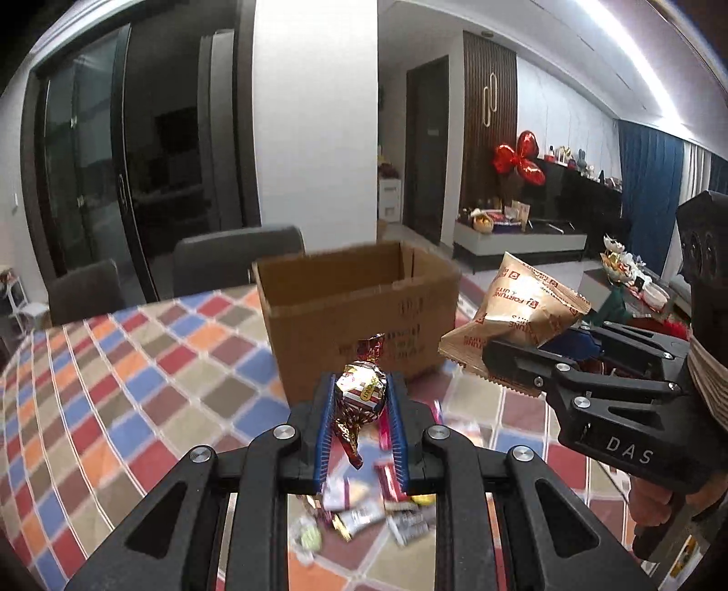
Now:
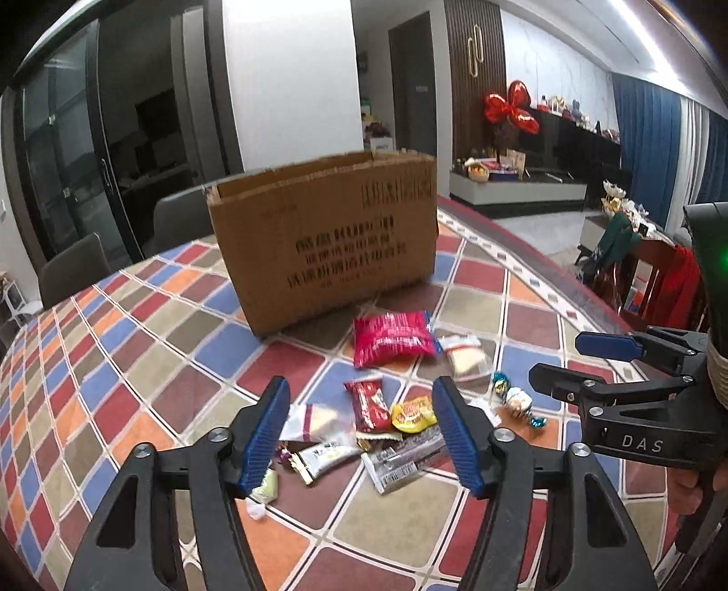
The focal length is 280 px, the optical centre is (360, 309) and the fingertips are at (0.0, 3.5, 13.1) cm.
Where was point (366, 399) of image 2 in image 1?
[392, 477]
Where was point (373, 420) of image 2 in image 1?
[396, 492]
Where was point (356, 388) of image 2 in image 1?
[382, 467]
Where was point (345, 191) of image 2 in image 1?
[384, 306]
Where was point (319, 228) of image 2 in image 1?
[359, 336]
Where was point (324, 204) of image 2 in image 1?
[366, 318]
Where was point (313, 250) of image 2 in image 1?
[352, 352]
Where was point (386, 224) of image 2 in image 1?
[413, 331]
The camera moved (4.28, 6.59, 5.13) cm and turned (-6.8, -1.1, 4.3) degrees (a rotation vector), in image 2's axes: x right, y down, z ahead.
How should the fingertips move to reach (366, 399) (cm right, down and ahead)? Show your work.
Same point in image 1: (392, 477)
Lens distortion: too large to triangulate
Estimated depth ≈ 20.3 cm
Right of the camera ≈ 0.4 cm
Down from the camera ≈ 6.8 cm
From the fingertips = (right, down, depth) − fingertips = (0.4, 6.8, 20.3) − (0.0, 3.5, 13.1) = (0.4, 3.3, 7.2) cm
Between the fingers? no
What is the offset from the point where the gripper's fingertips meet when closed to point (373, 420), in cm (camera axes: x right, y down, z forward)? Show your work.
Same point in image 1: (396, 492)
Lens distortion: too large to triangulate
Estimated depth ≈ 19.1 cm
Right of the camera ≈ 0.9 cm
Down from the camera ≈ 8.0 cm
From the fingertips = (right, down, depth) − fingertips = (0.9, 8.0, 19.1) − (0.0, 3.5, 13.1) = (0.9, 4.5, 6.0) cm
Between the fingers? no
